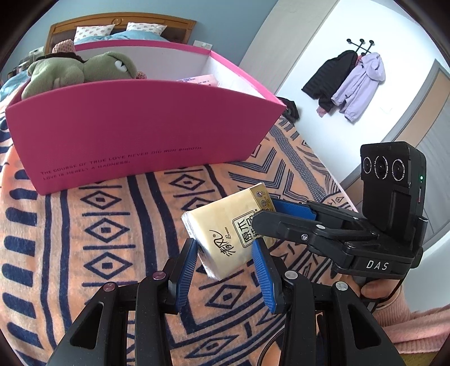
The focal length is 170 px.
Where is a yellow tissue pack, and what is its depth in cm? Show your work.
Position in the image: (227, 228)
Endpoints: (222, 198), (248, 261)
Span in the image = sqrt((248 - 222)^2 + (261 - 198)^2) = 68 px
Real span ≈ 5.1 cm
Depth = focal length * real span / span in the image = 170 * 5.1 / 68 = 12.7 cm
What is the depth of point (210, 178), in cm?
21.2
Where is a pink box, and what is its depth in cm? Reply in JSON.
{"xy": [126, 134], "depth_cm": 12.0}
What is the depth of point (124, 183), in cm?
15.7
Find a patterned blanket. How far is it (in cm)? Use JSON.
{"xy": [84, 239], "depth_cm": 10.9}
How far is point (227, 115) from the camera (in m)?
0.162
